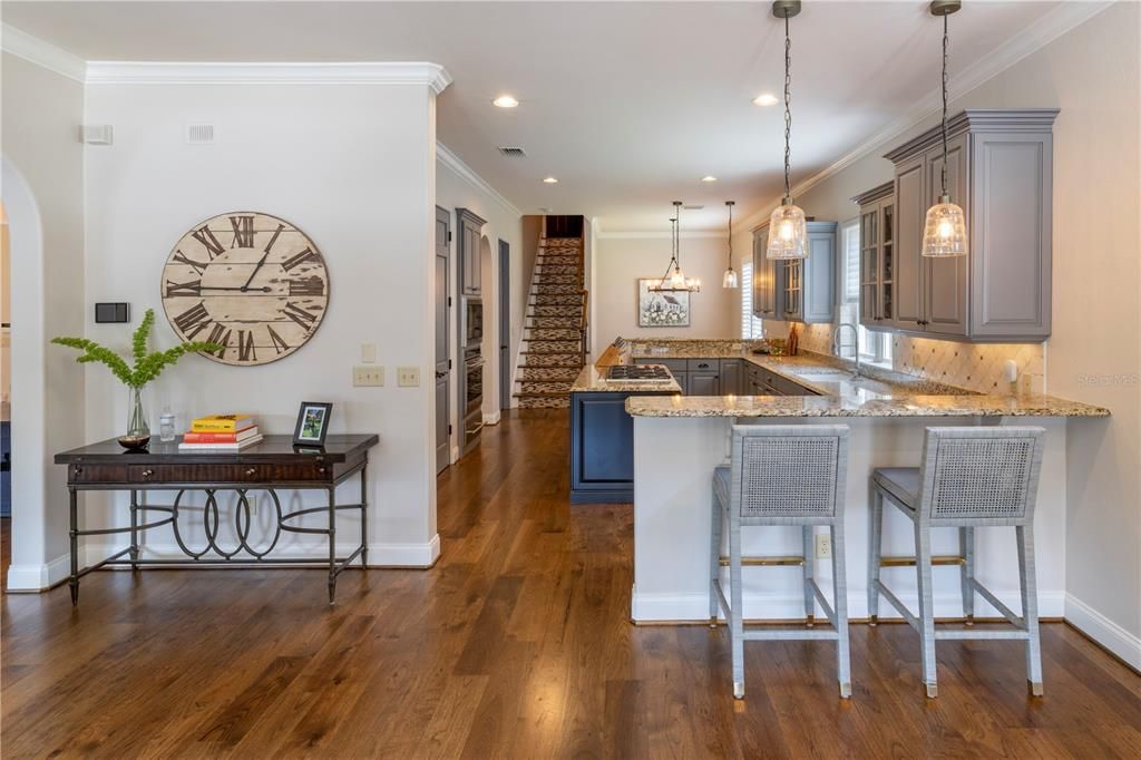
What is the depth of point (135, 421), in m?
3.911
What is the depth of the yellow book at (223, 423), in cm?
391.2
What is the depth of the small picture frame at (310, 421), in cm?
398.2
